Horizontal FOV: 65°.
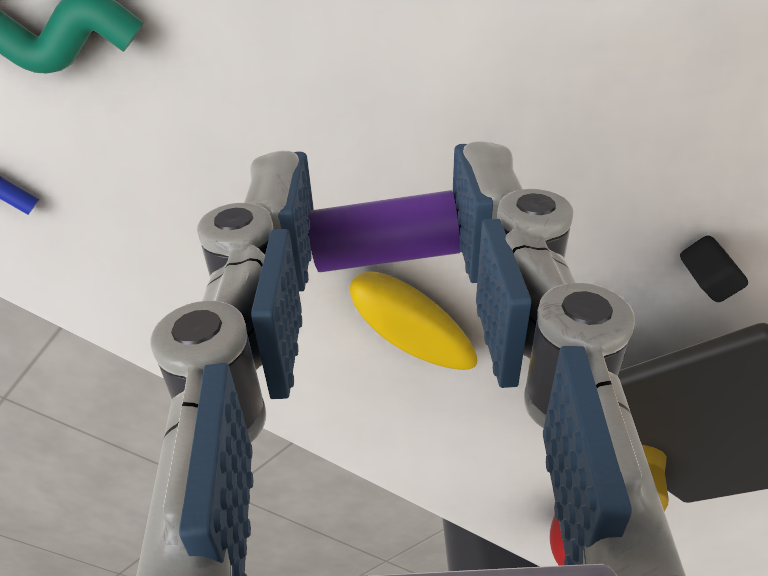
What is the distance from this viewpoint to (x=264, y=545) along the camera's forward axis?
1.83 m

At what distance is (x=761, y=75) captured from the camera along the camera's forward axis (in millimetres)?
223

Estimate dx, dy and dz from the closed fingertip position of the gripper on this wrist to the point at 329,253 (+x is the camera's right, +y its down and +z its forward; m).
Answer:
(-0.013, 0.006, 0.008)

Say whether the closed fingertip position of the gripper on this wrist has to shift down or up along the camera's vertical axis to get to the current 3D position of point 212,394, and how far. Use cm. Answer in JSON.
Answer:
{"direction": "down", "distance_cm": 2.9}

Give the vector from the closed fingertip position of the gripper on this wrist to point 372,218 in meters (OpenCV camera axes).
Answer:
(-0.003, -0.003, 0.007)

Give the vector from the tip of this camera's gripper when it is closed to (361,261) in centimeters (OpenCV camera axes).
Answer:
(-0.6, 0.8, 1.0)

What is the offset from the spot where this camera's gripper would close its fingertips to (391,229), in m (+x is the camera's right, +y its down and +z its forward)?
(0.002, 0.000, 0.006)

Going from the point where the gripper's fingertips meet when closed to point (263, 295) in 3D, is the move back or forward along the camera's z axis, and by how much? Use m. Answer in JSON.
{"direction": "back", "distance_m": 0.036}

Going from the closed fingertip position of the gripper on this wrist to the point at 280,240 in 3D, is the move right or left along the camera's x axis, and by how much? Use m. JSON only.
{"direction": "left", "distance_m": 0.020}

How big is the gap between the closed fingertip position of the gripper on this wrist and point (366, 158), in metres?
0.11

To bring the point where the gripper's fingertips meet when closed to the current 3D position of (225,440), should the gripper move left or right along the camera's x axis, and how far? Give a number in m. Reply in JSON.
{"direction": "left", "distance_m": 0.022}

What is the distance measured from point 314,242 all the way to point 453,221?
3.4 cm

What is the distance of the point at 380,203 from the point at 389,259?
1.4cm

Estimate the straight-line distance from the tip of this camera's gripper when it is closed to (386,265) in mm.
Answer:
134

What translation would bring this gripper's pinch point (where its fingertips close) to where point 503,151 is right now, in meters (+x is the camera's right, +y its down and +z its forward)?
(0.028, -0.018, 0.001)

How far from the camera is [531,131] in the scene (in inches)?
9.24

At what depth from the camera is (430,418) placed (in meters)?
0.34

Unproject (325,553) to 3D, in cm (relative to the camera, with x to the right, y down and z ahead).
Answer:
(-18.2, 82.5, 187.7)

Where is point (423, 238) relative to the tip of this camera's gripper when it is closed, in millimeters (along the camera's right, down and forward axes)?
(9, 2, 6)
